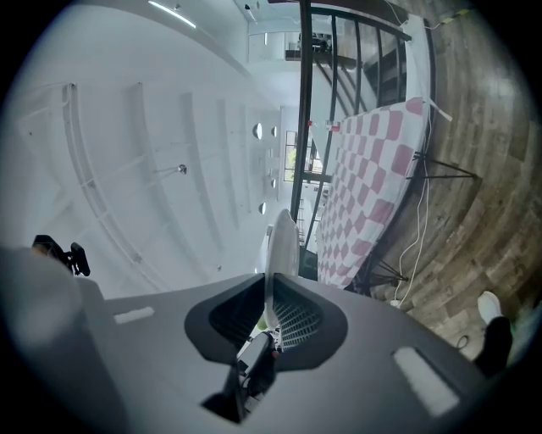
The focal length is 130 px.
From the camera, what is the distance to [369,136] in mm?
402

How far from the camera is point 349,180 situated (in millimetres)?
616

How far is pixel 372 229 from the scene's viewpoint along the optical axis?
1.370 ft

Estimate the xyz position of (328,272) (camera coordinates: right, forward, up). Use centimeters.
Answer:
(37.0, 76.6, -38.4)

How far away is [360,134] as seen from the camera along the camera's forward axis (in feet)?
1.571

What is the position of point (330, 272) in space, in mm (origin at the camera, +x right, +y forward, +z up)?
(365, 720, -363)

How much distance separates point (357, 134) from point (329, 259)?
2.483 feet

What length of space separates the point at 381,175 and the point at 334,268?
1.838 ft

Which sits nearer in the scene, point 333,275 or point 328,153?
point 333,275

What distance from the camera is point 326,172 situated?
1.015 meters

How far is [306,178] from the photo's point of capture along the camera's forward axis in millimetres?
1070

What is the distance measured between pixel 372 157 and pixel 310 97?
2.285ft

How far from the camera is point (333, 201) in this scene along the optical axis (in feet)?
2.854

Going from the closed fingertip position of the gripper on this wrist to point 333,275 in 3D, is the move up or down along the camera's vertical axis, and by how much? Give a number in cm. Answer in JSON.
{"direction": "down", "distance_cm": 31.0}

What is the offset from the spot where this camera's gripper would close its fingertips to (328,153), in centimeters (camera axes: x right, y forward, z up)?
(45.8, 82.2, 53.7)

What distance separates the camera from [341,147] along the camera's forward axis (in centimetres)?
73.0

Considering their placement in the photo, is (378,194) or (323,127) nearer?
(378,194)

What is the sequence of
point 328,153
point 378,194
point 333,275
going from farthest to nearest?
1. point 328,153
2. point 333,275
3. point 378,194

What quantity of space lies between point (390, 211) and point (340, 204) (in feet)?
1.228

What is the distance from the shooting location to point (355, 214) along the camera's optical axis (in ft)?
1.731

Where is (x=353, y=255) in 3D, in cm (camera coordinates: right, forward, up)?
(37.3, 51.6, -18.9)

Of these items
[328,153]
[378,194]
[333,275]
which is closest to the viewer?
[378,194]

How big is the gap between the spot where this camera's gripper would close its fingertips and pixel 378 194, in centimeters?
47.0

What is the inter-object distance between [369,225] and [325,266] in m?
0.535

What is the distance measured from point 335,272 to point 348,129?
0.833 metres
